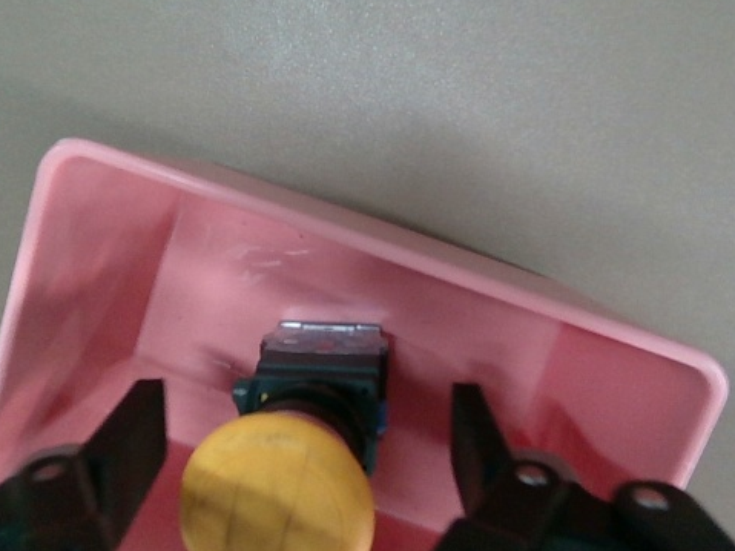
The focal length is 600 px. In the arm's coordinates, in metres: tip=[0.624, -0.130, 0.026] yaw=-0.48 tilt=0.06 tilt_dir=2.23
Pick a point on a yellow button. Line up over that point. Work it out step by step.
Yellow button: pixel (283, 496)
Spot straight below the gripper: (313, 407)
Error right in the picture ≈ -0.001 m
Error up in the picture ≈ 0.008 m, after correcting for the viewing angle (in raw pixels, the point is below the landing spot)
Picture right, in the arm's axes = (cos(yaw), sin(yaw)) = (cos(-0.48), sin(-0.48)) = (0.887, -0.462)
Picture up, in the arm's axes = (-sin(yaw), cos(yaw)) = (0.462, 0.887)
Move = error right × picture right + error up × picture up = -0.001 × (0.887, -0.462) + 0.008 × (0.462, 0.887) = (0.003, 0.008) m
Target = tip + move = (0.624, -0.130) + (0.003, 0.008) = (0.627, -0.122) m
Length of the move = √(0.003² + 0.008²) = 0.009 m
Lined up before the move (within 0.02 m)? 0.009 < 0.02, so yes
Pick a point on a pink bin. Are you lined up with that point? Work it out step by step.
Pink bin: pixel (88, 283)
Spot straight below the gripper: (313, 407)
Error right in the picture ≈ -0.053 m
Error up in the picture ≈ 0.040 m
Picture right, in the arm's axes = (cos(yaw), sin(yaw)) = (cos(-0.48), sin(-0.48)) = (0.887, -0.462)
Picture up, in the arm's axes = (-sin(yaw), cos(yaw)) = (0.462, 0.887)
Move = error right × picture right + error up × picture up = -0.053 × (0.887, -0.462) + 0.040 × (0.462, 0.887) = (-0.029, 0.060) m
Target = tip + move = (0.624, -0.130) + (-0.029, 0.060) = (0.595, -0.070) m
Length of the move = √((-0.029)² + 0.060²) = 0.067 m
Lined up (within 0.02 m)? 0.067 ≥ 0.02, so no
